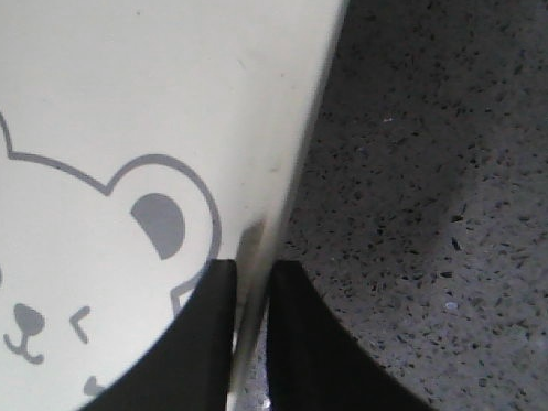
The spot at (297, 77) and the spot at (433, 256) differ in depth, and the closer of them is the spot at (297, 77).
In the real scene, the spot at (297, 77) and the spot at (168, 42) are separated by 34 mm, point to point.
Of the spot at (469, 121) and the spot at (168, 42), nearest the camera position is the spot at (168, 42).
The spot at (287, 266) sits 114 mm from the camera.
